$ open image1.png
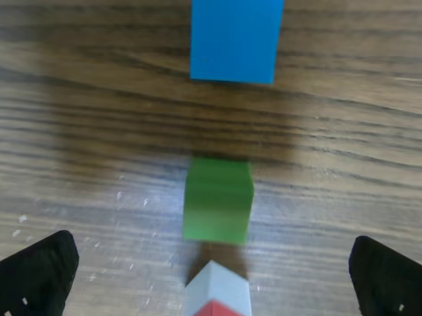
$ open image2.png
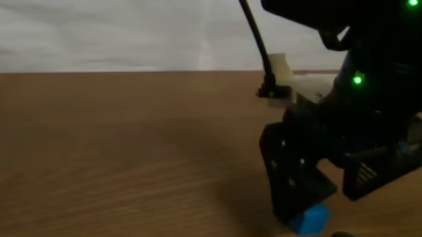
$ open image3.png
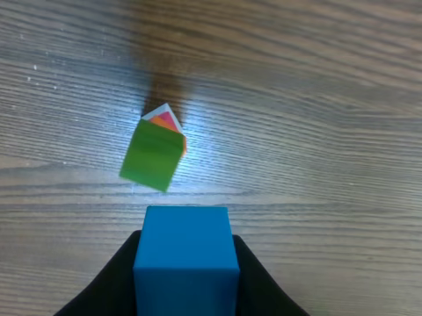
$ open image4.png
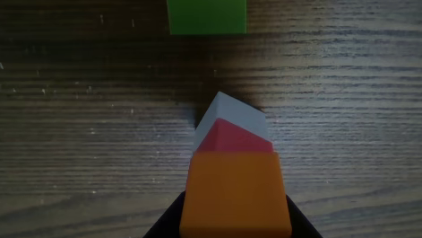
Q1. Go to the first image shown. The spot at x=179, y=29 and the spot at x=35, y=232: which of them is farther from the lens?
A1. spot at x=35, y=232

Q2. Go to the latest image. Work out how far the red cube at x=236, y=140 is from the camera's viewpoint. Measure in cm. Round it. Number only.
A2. 10

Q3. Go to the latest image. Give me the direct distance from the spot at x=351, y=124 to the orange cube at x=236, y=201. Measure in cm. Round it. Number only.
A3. 10

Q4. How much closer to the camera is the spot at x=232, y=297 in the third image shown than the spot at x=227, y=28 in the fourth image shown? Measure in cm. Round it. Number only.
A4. 3

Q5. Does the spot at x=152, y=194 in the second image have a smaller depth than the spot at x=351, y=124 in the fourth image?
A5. nope

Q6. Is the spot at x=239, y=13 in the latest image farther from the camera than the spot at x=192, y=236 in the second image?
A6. nope

